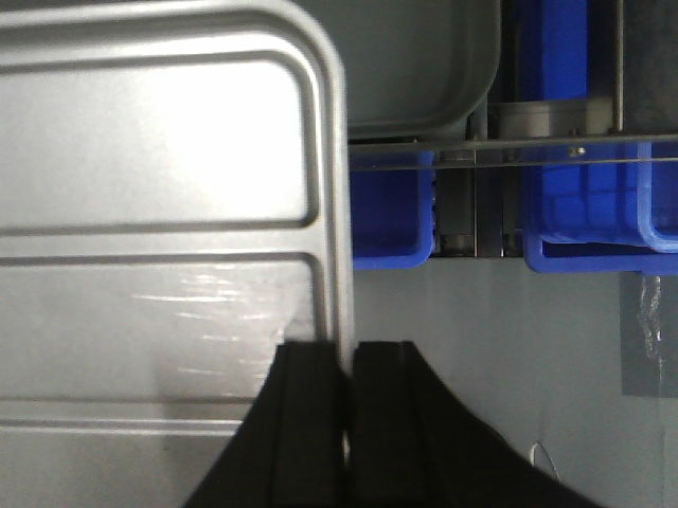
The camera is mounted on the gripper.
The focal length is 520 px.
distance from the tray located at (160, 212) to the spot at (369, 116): 14.5 cm
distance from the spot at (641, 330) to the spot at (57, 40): 112.6 cm
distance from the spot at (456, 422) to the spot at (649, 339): 111.5 cm
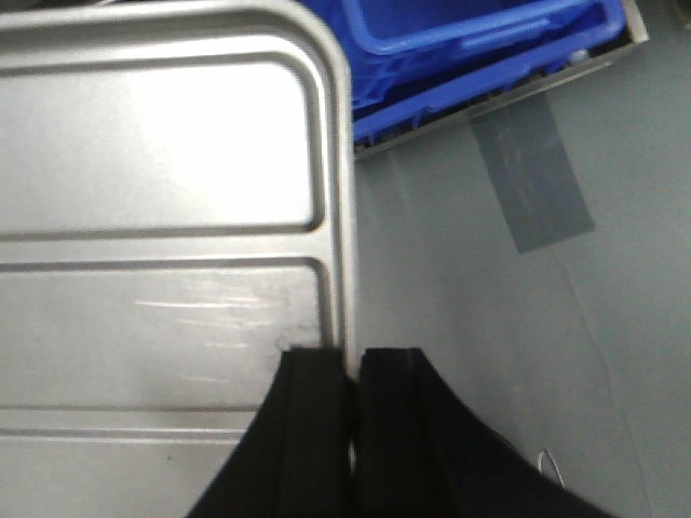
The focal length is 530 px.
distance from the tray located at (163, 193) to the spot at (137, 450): 7.8 cm
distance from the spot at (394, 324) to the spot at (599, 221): 43.3 cm
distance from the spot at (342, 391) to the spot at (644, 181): 99.3 cm
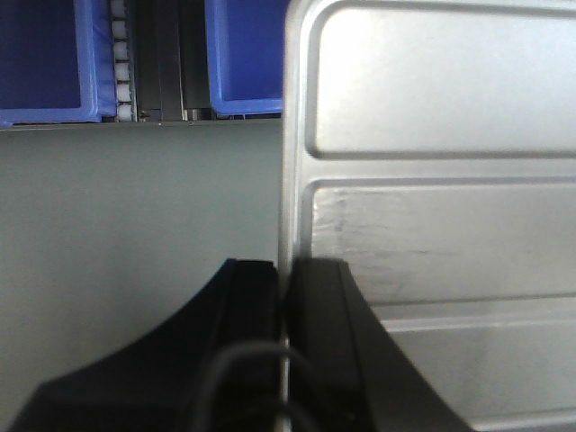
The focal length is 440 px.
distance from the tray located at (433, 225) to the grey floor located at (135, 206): 86.8 cm
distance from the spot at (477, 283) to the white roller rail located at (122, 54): 82.8 cm
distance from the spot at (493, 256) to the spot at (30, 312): 100.4 cm
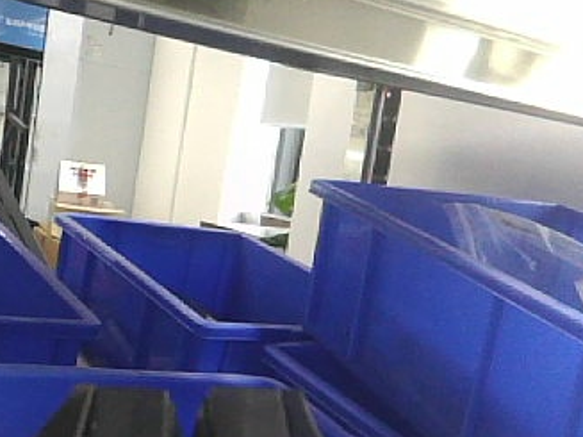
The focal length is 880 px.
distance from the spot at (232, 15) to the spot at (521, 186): 100.7 cm
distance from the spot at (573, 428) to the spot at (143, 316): 52.2 cm
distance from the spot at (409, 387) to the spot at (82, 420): 72.5 cm
